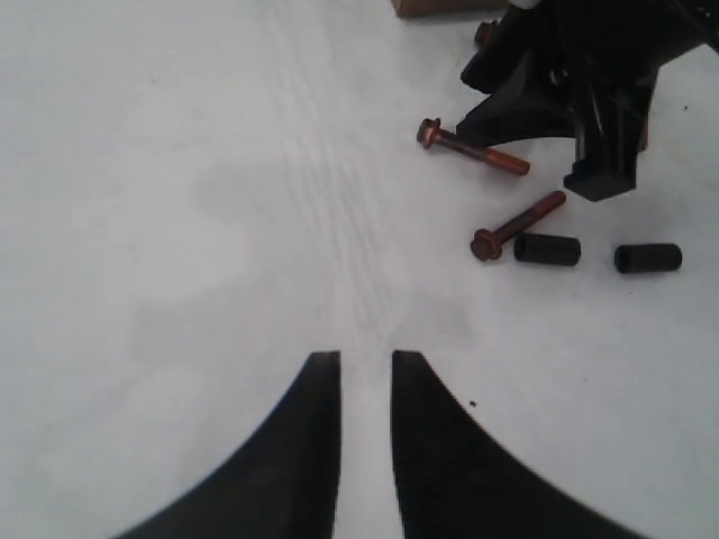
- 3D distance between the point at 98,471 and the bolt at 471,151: 26.8 cm
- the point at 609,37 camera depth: 20.5 cm
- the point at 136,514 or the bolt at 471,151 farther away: The bolt at 471,151
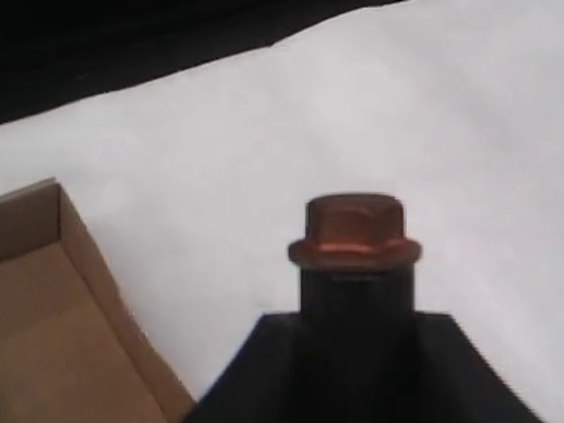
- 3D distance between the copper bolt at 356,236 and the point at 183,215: 31.5 cm
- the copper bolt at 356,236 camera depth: 10.3 cm
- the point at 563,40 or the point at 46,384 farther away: The point at 563,40
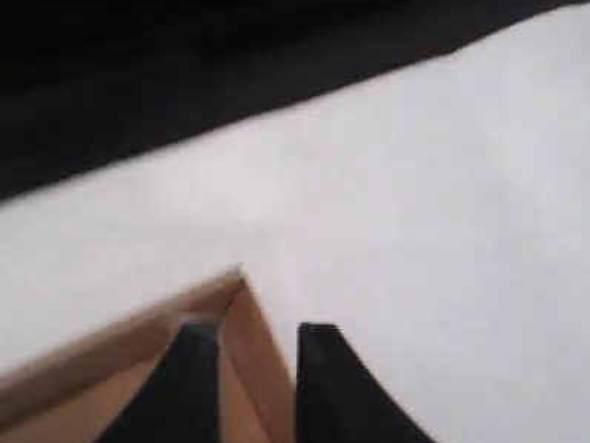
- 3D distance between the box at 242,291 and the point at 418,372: 10.1 cm
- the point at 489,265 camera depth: 35.2 cm
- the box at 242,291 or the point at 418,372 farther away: The point at 418,372
